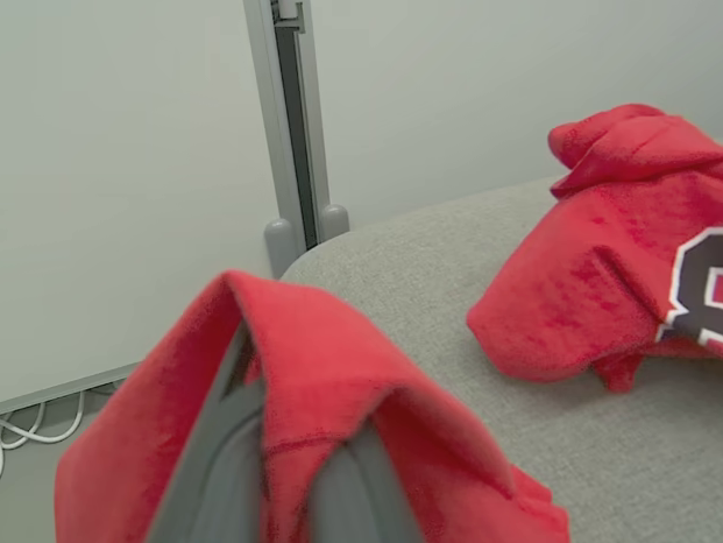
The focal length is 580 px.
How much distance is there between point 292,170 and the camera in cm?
75.7

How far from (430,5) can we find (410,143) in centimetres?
17.3

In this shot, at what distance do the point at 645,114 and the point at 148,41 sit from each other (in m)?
0.522

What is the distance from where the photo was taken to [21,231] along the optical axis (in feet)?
2.124

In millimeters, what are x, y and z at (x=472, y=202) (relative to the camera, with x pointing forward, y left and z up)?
(514, -95, 60)

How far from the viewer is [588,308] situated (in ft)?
0.834

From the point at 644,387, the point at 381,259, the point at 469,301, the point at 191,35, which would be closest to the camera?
the point at 644,387

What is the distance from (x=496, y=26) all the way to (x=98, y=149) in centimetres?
52.7

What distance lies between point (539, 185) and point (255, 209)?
0.380 metres

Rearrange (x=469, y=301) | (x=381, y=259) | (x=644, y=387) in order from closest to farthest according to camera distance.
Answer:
(x=644, y=387) < (x=469, y=301) < (x=381, y=259)

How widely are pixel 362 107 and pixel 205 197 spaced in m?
0.235

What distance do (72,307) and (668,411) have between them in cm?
68.5

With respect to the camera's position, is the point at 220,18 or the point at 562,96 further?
the point at 562,96

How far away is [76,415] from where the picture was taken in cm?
81.4

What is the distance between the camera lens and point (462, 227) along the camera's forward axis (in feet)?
1.482

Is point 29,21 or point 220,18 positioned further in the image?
point 220,18

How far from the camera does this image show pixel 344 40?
70.3cm

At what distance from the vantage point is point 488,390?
0.969ft

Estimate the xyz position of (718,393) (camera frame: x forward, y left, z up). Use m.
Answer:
(0.268, -0.157, -0.054)

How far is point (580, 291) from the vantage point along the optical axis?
256 mm

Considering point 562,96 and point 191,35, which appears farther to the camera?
point 562,96

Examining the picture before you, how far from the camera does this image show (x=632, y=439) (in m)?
0.256

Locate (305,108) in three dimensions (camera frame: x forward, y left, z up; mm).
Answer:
(724, 72, 206)
